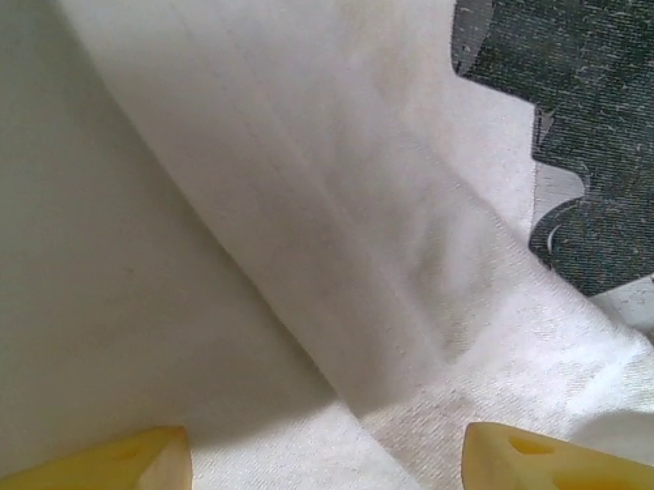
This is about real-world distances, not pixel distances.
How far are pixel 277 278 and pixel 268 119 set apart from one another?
3.1cm

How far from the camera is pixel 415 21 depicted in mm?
103

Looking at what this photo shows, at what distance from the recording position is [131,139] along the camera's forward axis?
8.9cm

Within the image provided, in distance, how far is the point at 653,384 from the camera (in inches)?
4.53

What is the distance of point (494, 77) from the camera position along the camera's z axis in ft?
0.362

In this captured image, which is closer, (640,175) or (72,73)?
(72,73)

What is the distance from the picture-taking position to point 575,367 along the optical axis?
0.363ft

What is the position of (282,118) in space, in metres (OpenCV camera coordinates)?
(-0.008, -0.024, 0.097)

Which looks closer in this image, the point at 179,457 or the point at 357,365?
the point at 179,457

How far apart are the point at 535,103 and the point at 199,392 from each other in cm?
9.5

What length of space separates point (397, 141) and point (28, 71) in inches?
2.67

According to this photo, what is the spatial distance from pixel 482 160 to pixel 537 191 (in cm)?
1.7

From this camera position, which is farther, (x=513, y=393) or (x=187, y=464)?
(x=513, y=393)

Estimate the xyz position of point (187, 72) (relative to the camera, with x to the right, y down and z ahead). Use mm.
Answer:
(-25, -30, 90)

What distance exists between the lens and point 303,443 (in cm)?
10.9

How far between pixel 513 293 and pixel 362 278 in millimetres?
31

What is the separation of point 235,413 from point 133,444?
26 mm

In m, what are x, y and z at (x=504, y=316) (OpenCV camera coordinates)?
(0.036, 0.015, 0.105)

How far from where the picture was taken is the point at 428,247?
108 mm

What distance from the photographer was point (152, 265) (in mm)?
93

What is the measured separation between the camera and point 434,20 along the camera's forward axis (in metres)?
0.105
